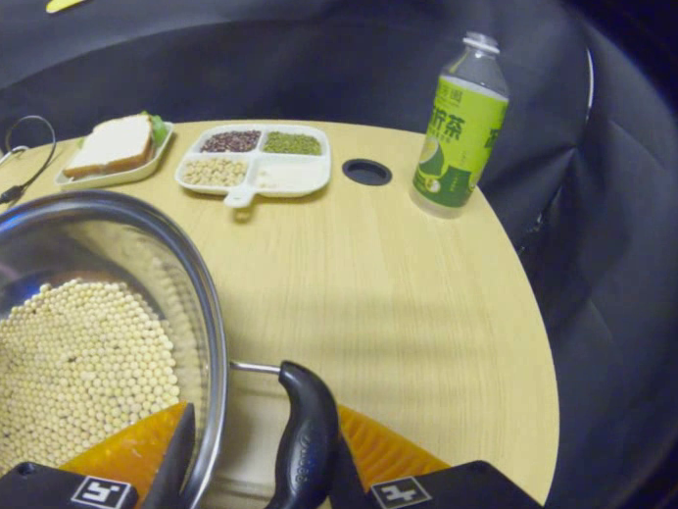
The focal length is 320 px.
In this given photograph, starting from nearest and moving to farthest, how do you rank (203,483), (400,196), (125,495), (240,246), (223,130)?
(125,495), (203,483), (240,246), (400,196), (223,130)

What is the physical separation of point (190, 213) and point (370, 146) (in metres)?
0.25

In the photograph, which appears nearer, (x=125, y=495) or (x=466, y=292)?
(x=125, y=495)

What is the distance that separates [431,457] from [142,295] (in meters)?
0.20

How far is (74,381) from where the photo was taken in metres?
0.14

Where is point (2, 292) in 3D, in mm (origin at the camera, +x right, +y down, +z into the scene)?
(-266, 27, 144)

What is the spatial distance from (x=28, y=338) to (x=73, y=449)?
11.0cm

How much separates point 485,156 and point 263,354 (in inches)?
10.02

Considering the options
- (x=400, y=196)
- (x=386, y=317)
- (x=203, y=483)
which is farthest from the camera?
(x=400, y=196)

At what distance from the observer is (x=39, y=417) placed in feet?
0.36

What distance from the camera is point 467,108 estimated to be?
0.698 ft

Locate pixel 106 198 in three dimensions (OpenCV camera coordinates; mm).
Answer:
(-143, -46, 158)

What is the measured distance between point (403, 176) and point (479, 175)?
105 millimetres

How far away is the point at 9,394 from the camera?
4.29 inches

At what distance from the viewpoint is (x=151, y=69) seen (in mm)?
414

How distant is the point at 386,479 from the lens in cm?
7.4

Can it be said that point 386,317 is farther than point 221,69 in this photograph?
No

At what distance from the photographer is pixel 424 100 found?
0.53 meters

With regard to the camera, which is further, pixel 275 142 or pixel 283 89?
pixel 283 89

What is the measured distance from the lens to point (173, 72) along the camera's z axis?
1.415 ft

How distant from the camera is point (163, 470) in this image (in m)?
0.06

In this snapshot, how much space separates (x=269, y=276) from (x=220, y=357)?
0.418ft

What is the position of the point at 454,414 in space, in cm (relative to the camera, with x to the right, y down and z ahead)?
(8.2, 10.9, 17.1)
